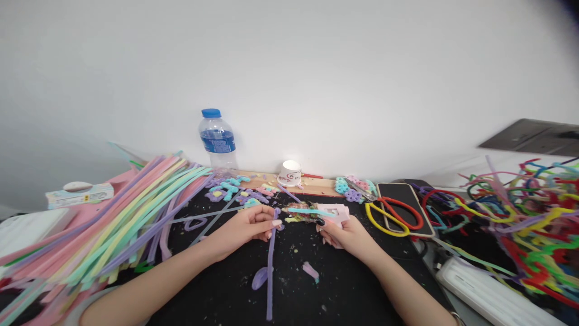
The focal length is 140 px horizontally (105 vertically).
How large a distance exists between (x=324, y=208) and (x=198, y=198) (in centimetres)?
28.2

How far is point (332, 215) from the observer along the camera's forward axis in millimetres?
229

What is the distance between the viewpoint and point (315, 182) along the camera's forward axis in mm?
424

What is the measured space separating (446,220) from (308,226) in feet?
1.046

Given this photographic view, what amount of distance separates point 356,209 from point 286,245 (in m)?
0.201

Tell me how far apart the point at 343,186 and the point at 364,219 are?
11.1 cm

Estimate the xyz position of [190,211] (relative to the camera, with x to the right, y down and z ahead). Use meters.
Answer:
(-0.209, 0.136, 0.302)

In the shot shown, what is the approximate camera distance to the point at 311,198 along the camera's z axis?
0.366 m

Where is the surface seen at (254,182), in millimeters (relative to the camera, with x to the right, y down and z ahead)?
(-99, 71, 405)

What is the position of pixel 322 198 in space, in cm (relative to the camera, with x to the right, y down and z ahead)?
(8.6, 12.1, 37.0)

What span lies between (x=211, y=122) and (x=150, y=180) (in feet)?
0.677

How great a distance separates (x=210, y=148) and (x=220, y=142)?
3.2 centimetres

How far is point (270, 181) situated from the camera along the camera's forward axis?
408 millimetres

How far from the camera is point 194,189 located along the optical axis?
1.123 ft

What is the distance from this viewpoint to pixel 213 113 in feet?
0.872

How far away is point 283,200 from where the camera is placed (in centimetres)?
34.9

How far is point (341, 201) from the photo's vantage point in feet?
1.225

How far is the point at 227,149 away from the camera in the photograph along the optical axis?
0.312m
